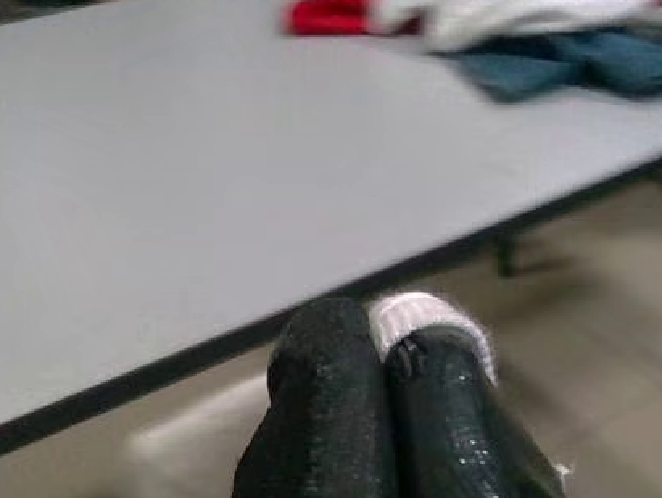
* **camera depth of the surface at [443, 16]:** 51.2 cm.
* **the surface at [5, 434] camera range:** 26.1 cm.
* **depth order the surface at [314, 405] vs the surface at [477, 5] - farther:** The surface at [477, 5].
* **viewer distance to the surface at [408, 453]:** 6.4 cm.
